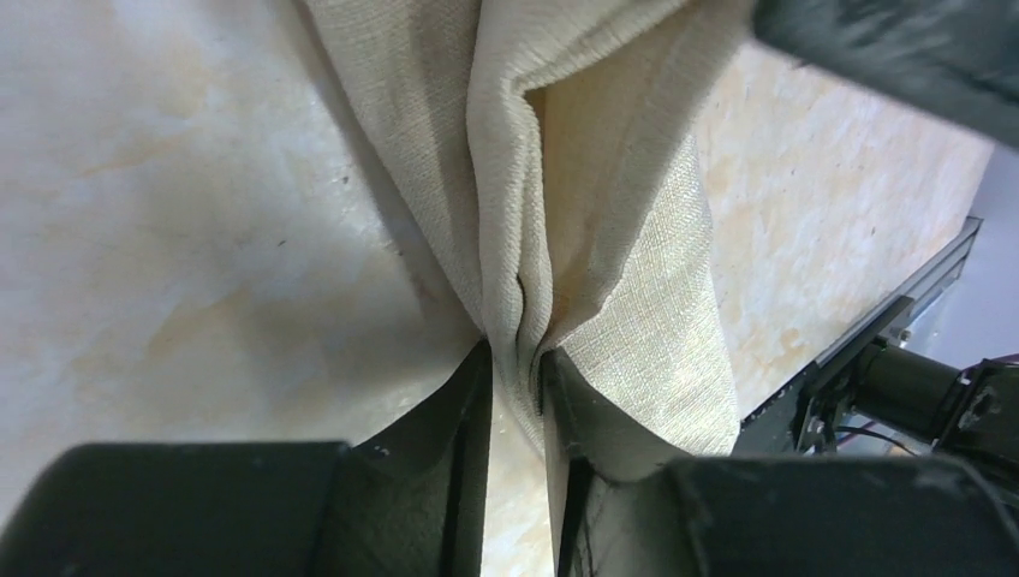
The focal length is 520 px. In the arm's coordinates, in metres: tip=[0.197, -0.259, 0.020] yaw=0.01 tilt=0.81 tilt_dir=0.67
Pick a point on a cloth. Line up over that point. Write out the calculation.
Cloth: at (525, 99)
Spot straight below the gripper: (518, 355)
Error right in the picture ≈ -0.004 m
Error up in the picture ≈ 0.070 m
Picture right, in the arm's axes = (cos(yaw), sin(yaw)) = (cos(0.01), sin(0.01)) = (1.000, 0.010)
Picture up, in the arm's axes = (-sin(yaw), cos(yaw)) = (-0.010, 1.000)
Move = error right × picture right + error up × picture up = -0.004 × (1.000, 0.010) + 0.070 × (-0.010, 1.000) = (-0.005, 0.070) m
New position = tip + move = (0.197, -0.259) + (-0.005, 0.070) = (0.192, -0.189) m
Length of the move = √((-0.005)² + 0.070²) = 0.070 m
Lined up already (within 0.02 m)? 0.070 ≥ 0.02, so no
